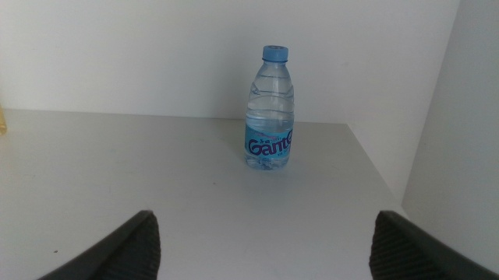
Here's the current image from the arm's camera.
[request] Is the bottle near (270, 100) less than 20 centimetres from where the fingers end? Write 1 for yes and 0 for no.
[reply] 0
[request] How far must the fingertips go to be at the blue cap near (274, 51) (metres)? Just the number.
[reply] 0.37
